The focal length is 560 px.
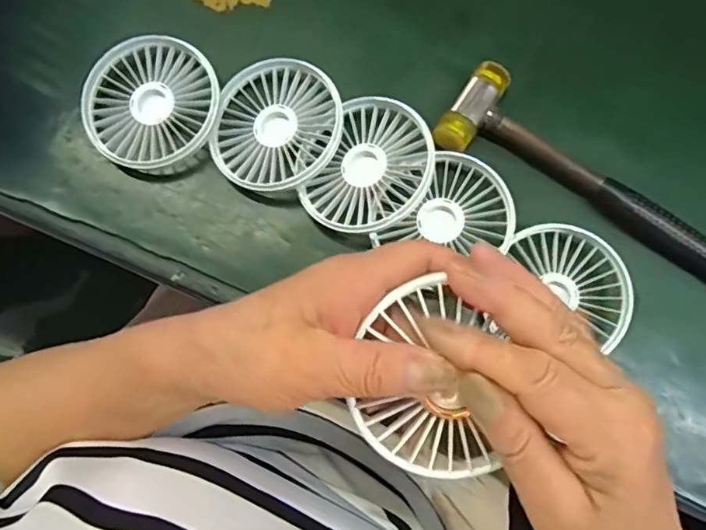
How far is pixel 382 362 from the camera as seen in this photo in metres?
0.22

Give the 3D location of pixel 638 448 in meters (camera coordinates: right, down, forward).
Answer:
(0.101, 0.065, 0.198)

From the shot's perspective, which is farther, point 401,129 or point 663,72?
point 663,72

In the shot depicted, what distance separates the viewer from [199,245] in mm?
355

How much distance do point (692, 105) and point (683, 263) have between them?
12.1cm

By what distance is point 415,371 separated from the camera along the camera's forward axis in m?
0.22

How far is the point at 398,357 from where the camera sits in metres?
0.22

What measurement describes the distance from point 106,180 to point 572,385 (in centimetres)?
30.5

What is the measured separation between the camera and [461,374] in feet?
0.71

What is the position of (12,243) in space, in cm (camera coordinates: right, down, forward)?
(-64.1, -4.0, 103.7)

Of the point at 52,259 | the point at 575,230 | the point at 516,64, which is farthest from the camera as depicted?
the point at 52,259

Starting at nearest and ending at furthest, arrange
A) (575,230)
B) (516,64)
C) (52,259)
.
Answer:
1. (575,230)
2. (516,64)
3. (52,259)

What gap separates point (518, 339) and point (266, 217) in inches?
8.00

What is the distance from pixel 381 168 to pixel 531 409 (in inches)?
7.43

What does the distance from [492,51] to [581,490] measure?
0.956 feet

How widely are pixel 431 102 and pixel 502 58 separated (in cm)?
6.1

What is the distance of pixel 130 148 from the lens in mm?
362

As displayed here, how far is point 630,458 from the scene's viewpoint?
0.649ft

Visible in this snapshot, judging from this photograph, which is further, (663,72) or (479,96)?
(663,72)

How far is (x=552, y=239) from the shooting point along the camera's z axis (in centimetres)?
35.2

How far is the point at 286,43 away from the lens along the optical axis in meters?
0.38

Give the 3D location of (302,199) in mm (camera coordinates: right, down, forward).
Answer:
(-32, -42, 354)

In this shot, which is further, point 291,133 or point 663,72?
point 663,72
